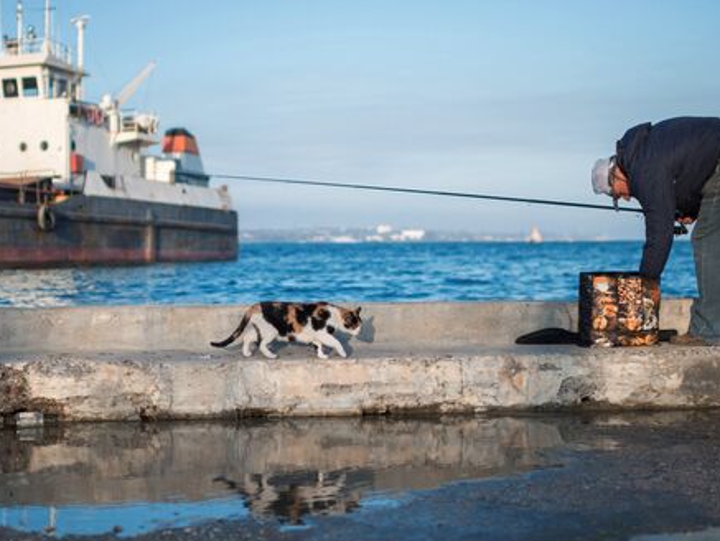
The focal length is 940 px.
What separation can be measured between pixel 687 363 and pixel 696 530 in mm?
2521

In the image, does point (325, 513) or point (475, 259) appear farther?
point (475, 259)

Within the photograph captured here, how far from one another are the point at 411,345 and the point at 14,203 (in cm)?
2362

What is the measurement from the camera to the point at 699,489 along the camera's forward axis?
3.48 meters

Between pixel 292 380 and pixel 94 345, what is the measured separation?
1750mm

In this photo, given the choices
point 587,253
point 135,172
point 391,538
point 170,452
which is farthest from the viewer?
point 587,253

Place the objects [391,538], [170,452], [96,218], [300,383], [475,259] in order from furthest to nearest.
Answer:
[475,259] > [96,218] > [300,383] > [170,452] > [391,538]

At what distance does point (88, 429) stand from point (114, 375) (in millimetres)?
321

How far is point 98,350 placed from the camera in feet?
19.3

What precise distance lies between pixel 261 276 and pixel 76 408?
26.0 metres

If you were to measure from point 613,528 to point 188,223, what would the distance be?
33493 millimetres

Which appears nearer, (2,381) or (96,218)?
(2,381)

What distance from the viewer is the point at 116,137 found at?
1349 inches

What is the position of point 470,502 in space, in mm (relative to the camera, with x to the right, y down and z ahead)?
(385, 812, 3340)

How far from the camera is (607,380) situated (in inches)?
207

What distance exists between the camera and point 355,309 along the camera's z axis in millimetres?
5620

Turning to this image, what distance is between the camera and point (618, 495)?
3397 millimetres

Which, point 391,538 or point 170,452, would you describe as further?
point 170,452

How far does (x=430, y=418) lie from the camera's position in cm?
516

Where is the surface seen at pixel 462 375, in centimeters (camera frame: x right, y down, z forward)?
(56, 57, 521)

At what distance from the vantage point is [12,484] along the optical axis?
12.0ft

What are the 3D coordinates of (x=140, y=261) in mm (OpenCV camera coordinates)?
(-7669, -315, 32513)

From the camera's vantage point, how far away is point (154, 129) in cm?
3533
